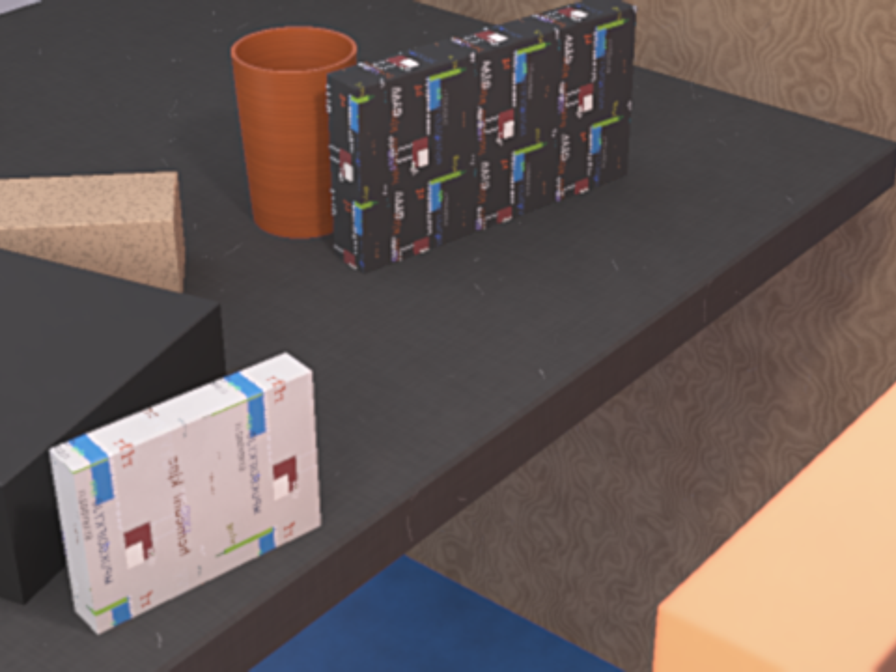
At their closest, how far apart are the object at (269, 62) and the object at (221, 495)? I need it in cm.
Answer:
22 cm.
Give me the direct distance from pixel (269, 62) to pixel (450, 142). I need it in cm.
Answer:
11 cm.
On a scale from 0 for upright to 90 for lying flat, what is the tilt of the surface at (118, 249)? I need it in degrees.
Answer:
0 deg.
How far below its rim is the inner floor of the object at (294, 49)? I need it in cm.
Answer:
8 cm.
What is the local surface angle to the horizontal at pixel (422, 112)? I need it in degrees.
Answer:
90 deg.
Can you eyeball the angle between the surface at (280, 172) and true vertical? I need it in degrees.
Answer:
3 deg.
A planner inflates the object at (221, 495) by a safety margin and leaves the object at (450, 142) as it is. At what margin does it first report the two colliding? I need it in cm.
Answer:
19 cm.
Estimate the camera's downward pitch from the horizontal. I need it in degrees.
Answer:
31 deg.
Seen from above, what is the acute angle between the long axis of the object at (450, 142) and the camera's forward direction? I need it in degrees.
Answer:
52 deg.
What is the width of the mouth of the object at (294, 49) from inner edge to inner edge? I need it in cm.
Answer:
6 cm.
